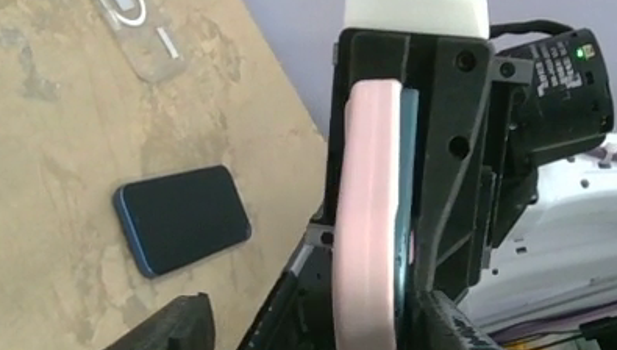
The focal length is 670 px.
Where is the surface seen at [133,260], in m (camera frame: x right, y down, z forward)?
(-0.124, 0.061, 0.483)

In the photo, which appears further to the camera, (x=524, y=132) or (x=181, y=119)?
(x=181, y=119)

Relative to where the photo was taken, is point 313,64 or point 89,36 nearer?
point 89,36

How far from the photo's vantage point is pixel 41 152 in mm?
449

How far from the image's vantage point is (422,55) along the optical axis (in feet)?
0.831

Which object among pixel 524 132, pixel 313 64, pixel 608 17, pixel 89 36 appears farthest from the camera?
pixel 313 64

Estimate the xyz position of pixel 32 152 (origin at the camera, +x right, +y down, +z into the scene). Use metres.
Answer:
(-0.178, -0.014, 0.443)

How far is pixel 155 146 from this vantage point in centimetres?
55.0

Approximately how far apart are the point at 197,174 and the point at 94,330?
0.576 ft

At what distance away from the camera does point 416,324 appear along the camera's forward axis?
0.127 m

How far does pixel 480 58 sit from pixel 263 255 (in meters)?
0.405

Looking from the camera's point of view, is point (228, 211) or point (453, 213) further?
point (228, 211)

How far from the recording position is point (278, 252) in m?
0.643

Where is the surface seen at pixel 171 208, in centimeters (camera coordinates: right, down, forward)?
(-10.5, 2.6, 52.4)

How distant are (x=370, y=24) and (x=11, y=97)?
0.931 ft

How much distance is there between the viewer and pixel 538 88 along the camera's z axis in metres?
0.326

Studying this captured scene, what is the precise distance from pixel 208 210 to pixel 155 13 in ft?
0.632

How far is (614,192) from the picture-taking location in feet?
1.328

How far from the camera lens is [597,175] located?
1.329ft

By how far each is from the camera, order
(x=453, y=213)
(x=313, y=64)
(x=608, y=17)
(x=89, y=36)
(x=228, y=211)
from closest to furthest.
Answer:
(x=453, y=213)
(x=89, y=36)
(x=228, y=211)
(x=608, y=17)
(x=313, y=64)

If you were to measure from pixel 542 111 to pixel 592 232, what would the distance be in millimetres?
205

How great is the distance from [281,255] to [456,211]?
16.18 inches

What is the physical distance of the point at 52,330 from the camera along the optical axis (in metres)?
0.406
